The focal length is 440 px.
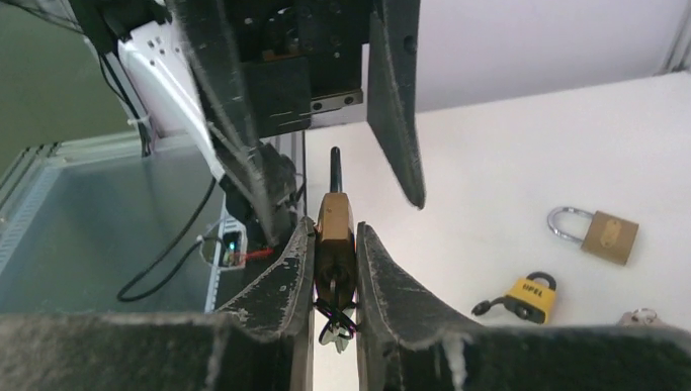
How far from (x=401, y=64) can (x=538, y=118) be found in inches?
24.15

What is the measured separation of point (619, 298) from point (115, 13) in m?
0.655

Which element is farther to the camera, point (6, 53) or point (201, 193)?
point (6, 53)

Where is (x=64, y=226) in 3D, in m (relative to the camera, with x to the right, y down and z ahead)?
(-0.455, 0.051, 0.701)

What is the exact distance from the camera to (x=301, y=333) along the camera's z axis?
0.072 m

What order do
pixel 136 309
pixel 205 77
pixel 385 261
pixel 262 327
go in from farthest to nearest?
pixel 136 309 → pixel 205 77 → pixel 385 261 → pixel 262 327

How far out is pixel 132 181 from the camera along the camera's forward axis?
2.505 ft

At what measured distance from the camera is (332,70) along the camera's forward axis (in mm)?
240

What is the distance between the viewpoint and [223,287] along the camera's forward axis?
0.573 metres

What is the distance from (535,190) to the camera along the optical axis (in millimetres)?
627

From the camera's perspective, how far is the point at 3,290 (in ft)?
2.041

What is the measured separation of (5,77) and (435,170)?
1330 mm

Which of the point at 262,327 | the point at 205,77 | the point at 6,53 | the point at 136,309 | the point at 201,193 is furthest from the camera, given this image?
the point at 6,53

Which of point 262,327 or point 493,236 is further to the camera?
point 493,236

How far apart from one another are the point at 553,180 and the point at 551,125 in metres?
0.133

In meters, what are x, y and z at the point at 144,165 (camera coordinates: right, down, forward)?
(-0.368, -0.056, 0.791)

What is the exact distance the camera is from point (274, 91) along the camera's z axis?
0.775 ft

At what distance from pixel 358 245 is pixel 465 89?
0.786 m

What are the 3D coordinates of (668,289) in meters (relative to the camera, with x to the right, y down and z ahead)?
(0.366, 0.107, 0.495)

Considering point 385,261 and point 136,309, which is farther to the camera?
point 136,309

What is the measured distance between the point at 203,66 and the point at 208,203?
534 mm

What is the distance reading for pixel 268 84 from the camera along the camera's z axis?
0.761 ft

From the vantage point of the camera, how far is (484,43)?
78.1cm
